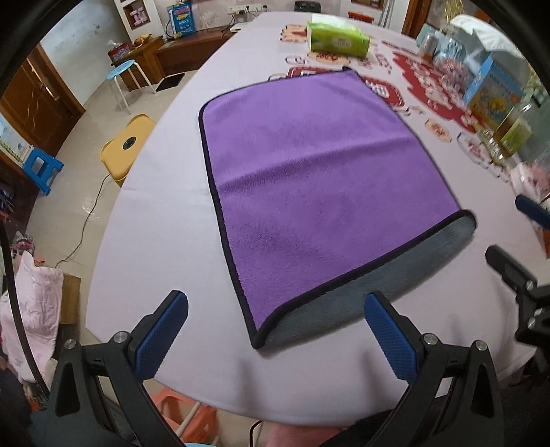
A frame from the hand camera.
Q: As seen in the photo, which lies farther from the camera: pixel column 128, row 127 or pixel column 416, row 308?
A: pixel column 128, row 127
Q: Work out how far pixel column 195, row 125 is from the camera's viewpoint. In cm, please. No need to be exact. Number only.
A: 26
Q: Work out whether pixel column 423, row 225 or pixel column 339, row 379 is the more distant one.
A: pixel column 423, row 225
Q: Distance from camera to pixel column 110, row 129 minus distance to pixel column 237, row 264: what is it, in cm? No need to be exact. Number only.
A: 121
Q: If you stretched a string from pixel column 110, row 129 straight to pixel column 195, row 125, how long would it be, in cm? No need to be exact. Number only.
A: 204
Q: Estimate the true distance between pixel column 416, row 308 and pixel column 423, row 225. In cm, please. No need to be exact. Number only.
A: 9
